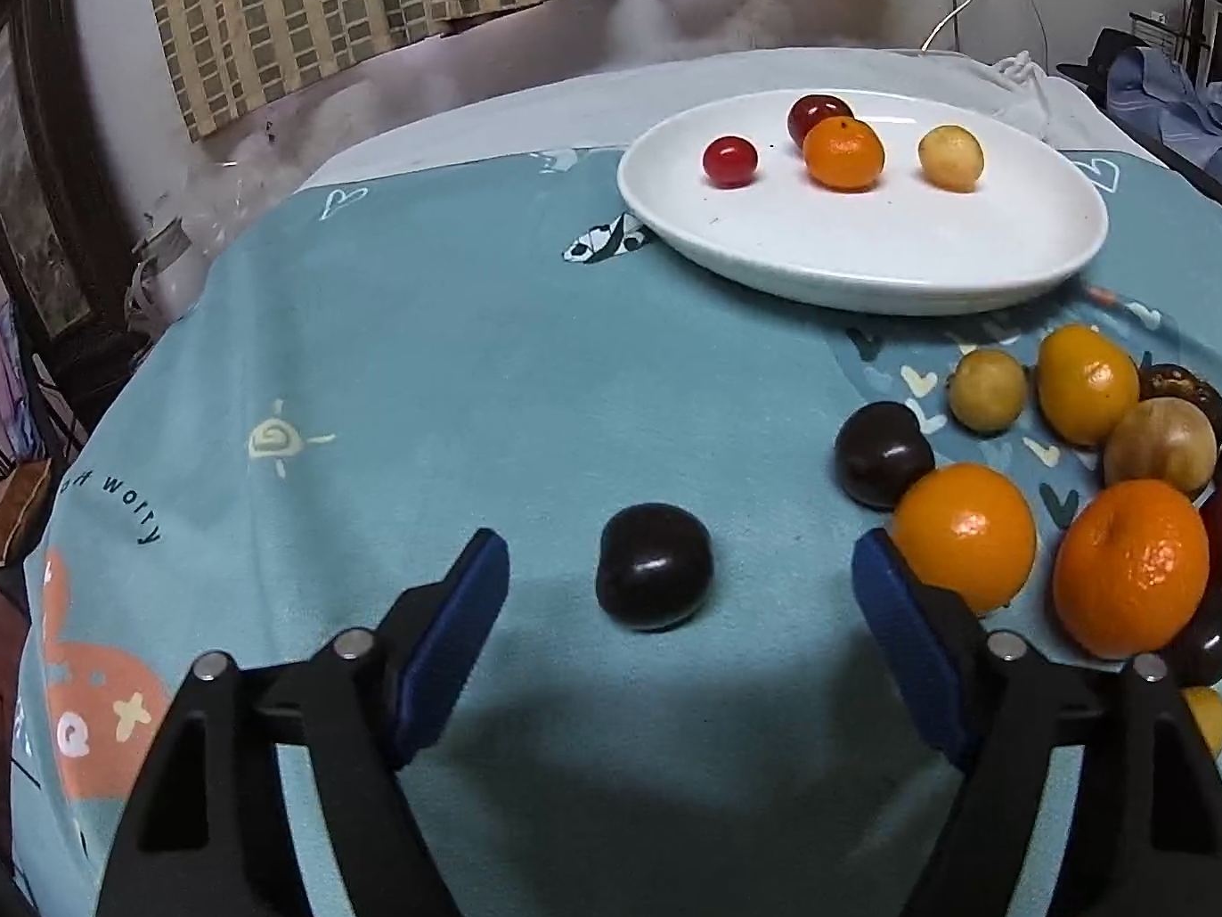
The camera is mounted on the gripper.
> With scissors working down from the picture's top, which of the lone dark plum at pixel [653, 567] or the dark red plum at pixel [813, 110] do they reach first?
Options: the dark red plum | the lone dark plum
the dark red plum
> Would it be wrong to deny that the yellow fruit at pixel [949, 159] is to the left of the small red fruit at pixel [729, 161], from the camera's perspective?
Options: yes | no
no
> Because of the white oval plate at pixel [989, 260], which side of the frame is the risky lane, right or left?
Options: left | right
right
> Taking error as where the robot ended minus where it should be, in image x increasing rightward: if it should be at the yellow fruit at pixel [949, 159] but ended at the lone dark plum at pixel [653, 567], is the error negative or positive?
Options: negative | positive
negative
